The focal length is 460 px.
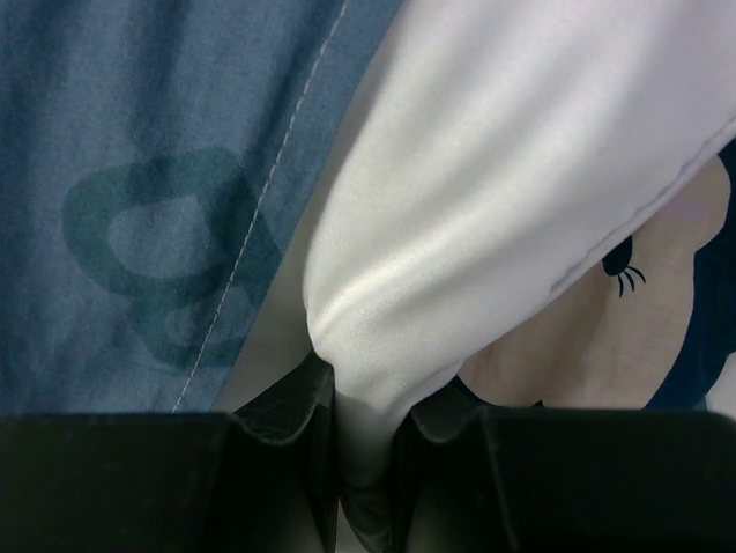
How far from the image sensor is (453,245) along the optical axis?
101mm

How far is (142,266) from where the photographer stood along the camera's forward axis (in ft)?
0.40

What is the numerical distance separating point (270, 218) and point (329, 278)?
0.96 inches

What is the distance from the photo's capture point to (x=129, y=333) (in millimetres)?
127

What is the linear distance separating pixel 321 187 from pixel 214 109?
1.27 inches

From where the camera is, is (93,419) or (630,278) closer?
(93,419)

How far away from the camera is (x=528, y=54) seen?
101 millimetres

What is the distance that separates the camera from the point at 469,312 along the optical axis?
0.10 meters

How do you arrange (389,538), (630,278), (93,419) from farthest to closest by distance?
1. (630,278)
2. (389,538)
3. (93,419)

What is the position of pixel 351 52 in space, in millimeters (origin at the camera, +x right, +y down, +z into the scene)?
(-4, -53, 107)

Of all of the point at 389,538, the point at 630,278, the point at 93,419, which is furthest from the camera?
the point at 630,278

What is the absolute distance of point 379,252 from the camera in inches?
4.25

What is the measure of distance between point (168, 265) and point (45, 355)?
4.4 centimetres

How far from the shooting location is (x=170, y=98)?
0.363 feet

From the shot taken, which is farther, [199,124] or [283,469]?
[199,124]

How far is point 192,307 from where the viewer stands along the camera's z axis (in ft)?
0.41

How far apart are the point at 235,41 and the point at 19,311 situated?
9.1 centimetres

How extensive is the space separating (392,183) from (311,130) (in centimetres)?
2.5

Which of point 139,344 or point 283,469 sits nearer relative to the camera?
point 283,469

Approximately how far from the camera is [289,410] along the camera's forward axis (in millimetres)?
81

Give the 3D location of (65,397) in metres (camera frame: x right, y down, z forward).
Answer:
(-0.086, 0.034, 0.128)

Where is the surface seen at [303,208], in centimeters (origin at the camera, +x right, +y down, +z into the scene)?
(-1.7, -1.7, 11.8)
